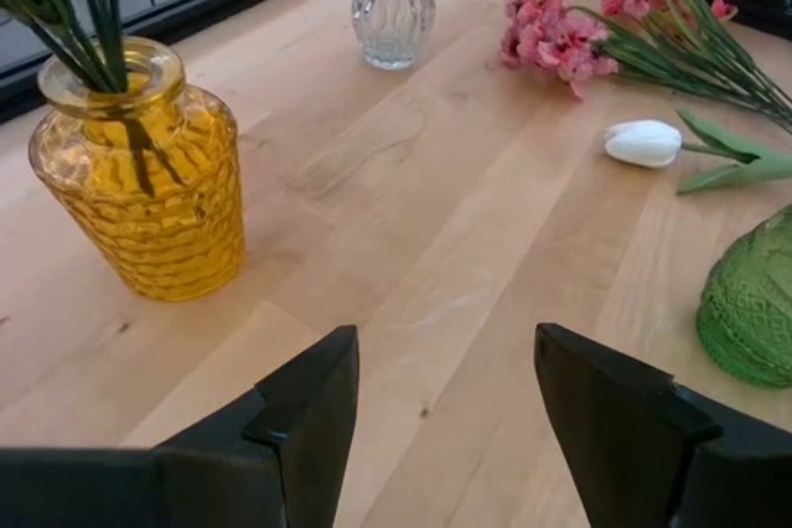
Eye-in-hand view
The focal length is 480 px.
- In the picture, would the yellow vase located at (134, 151) be moved right or left to get to the white tulip bud located at (641, 141)?
- right
- Does the green vase located at (782, 308) fall inside a 40 centimeters radius around the gripper's fingertips?
- yes
- With respect to the white tulip bud located at (641, 141), does the green vase located at (782, 308) appear down or up in the frame?
- down
- vertically in the picture, does the yellow vase located at (134, 151) go down or up to reach the green vase located at (782, 308)?
- down
